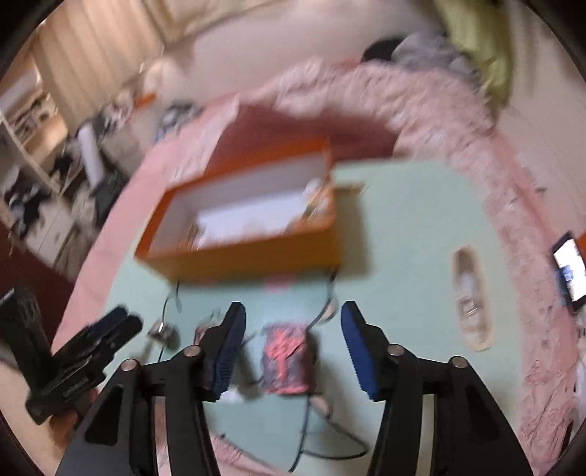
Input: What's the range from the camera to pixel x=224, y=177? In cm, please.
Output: Pixel x=224, y=177 sits about 27.9 cm away.
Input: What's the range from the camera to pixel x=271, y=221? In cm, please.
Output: Pixel x=271, y=221 sits about 27.6 cm away.
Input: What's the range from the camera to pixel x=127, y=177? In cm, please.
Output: Pixel x=127, y=177 sits about 134.9 cm away.
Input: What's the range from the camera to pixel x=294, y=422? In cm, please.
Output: Pixel x=294, y=422 sits about 14.7 cm away.
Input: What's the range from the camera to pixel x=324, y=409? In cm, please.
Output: Pixel x=324, y=409 sits about 14.8 cm away.
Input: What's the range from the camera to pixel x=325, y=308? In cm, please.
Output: Pixel x=325, y=308 sits about 19.9 cm away.
